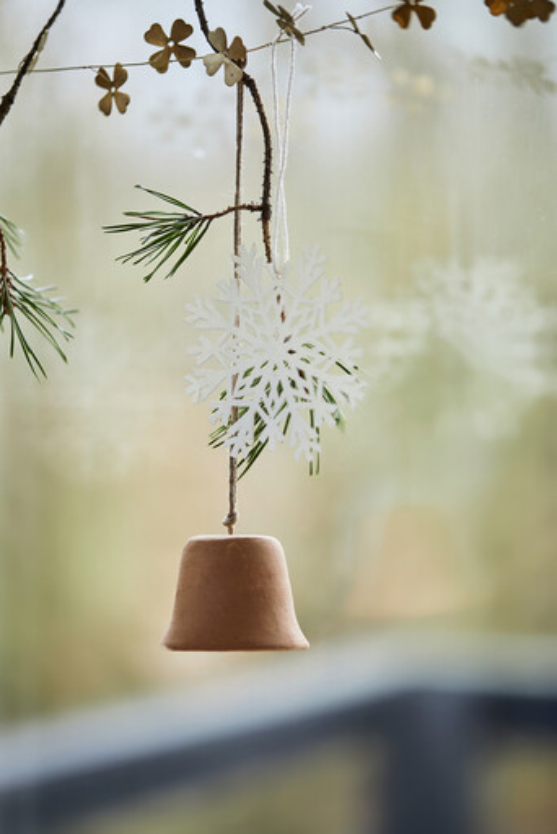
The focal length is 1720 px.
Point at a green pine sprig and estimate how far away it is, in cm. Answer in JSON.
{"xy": [163, 235], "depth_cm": 88.1}
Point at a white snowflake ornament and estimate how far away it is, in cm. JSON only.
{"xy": [276, 355], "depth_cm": 80.5}
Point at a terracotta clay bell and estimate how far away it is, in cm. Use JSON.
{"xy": [233, 596], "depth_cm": 79.0}
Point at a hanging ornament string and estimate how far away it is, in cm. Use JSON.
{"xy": [236, 277], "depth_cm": 81.8}
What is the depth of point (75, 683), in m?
1.23
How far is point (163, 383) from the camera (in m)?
1.24
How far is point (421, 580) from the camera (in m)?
1.20
